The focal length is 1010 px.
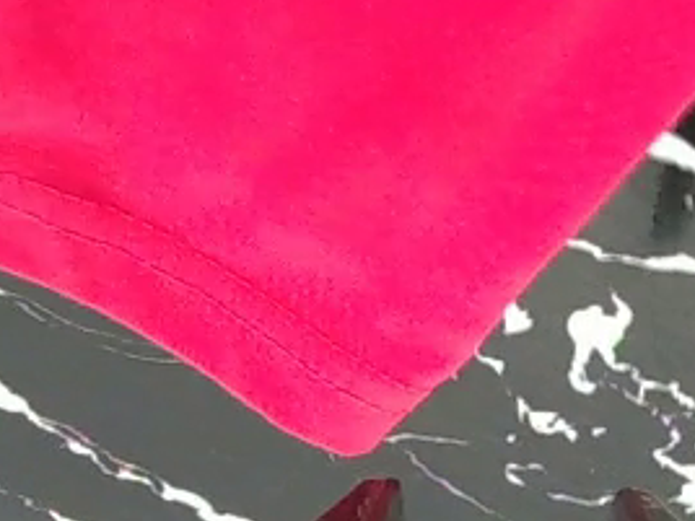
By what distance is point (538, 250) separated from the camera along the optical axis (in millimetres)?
154

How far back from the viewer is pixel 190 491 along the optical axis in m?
0.239

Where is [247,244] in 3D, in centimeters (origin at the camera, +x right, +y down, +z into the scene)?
(-1.5, -0.2, 16.9)

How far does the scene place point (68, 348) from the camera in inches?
8.48

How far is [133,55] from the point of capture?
149 mm

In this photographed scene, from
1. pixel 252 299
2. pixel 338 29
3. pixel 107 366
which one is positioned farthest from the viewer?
pixel 107 366

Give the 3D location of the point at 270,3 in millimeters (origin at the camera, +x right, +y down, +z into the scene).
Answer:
(-9, -34, 142)

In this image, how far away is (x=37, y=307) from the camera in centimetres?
20.9

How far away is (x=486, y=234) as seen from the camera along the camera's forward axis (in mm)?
155

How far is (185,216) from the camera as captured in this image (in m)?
0.168

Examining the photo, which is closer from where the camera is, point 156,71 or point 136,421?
point 156,71

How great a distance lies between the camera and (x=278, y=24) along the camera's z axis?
14.3cm

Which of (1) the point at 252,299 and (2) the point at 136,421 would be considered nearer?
(1) the point at 252,299

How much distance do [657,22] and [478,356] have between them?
0.075 meters

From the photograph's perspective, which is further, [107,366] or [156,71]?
[107,366]

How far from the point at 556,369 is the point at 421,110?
59 millimetres

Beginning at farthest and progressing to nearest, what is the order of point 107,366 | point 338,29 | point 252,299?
point 107,366 > point 252,299 > point 338,29

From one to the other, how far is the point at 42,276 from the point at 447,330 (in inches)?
2.63

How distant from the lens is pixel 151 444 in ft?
0.754

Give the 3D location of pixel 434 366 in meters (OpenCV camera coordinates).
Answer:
(0.015, 0.018, 0.174)

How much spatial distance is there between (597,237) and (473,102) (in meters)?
0.033

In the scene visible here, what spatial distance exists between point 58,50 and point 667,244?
0.091 meters

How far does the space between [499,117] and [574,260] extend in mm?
32
